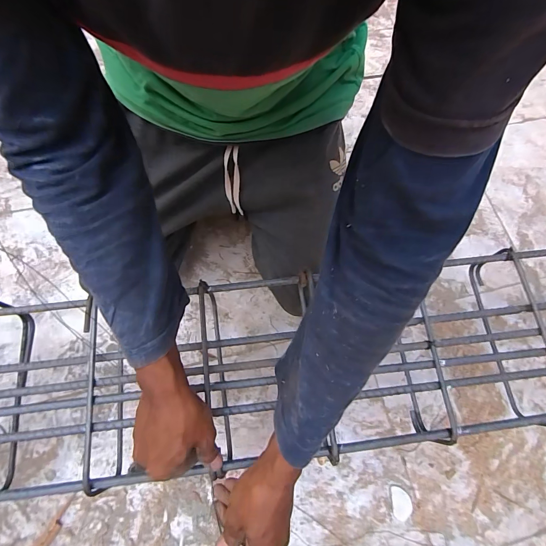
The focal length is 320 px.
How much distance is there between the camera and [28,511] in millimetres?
500

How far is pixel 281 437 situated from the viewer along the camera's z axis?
297mm

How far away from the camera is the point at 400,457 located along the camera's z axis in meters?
0.55

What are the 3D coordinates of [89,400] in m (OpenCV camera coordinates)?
(-0.221, 0.153, 0.378)

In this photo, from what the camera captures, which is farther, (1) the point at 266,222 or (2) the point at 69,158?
(1) the point at 266,222

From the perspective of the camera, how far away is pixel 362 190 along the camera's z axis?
0.699ft

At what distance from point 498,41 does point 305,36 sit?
0.12m

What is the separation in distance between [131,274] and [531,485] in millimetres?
727

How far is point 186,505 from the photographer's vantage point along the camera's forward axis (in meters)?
0.51

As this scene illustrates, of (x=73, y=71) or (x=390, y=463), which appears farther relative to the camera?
(x=390, y=463)

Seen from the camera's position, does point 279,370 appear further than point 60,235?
Yes

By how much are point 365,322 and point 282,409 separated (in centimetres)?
13.0

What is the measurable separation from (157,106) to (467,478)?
2.495 ft

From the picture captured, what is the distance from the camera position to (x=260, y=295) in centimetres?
63.3

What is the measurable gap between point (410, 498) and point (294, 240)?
0.47 metres

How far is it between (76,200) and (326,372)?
24.4cm

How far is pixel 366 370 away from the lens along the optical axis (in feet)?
0.84

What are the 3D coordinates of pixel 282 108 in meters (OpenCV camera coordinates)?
(0.013, -0.217, 0.417)

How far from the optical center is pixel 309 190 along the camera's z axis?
1.558ft

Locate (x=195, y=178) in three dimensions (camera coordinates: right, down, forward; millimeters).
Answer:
(-114, -139, 463)

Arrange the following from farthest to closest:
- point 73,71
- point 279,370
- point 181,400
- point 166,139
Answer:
point 166,139
point 279,370
point 181,400
point 73,71

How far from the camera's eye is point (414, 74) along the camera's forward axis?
0.17 meters

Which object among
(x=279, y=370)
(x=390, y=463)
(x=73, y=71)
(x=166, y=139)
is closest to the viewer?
(x=73, y=71)
